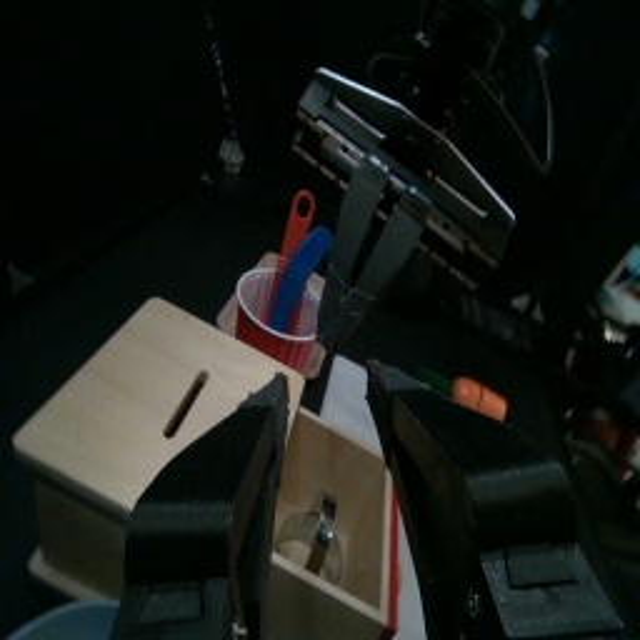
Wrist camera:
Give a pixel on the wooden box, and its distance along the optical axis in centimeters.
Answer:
<126, 426>, 24 cm
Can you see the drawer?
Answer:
Yes
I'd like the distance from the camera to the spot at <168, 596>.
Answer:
7 cm
